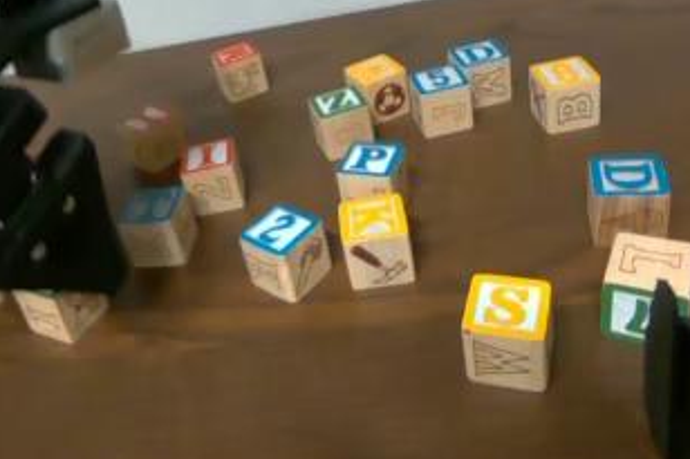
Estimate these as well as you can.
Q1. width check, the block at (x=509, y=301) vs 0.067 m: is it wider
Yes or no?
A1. No

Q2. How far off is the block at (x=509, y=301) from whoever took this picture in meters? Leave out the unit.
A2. 0.27

